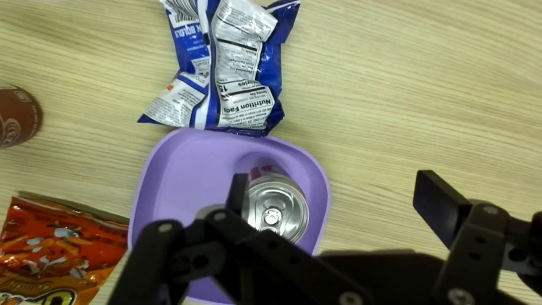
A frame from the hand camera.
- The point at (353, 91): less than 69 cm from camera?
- yes
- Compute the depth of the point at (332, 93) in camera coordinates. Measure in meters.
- around 0.317 m
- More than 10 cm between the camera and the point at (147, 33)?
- yes
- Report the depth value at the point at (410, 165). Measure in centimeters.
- around 34.4 cm
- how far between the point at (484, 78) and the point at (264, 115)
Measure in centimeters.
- around 24.8 cm
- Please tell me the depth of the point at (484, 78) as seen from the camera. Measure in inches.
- around 13.0 in
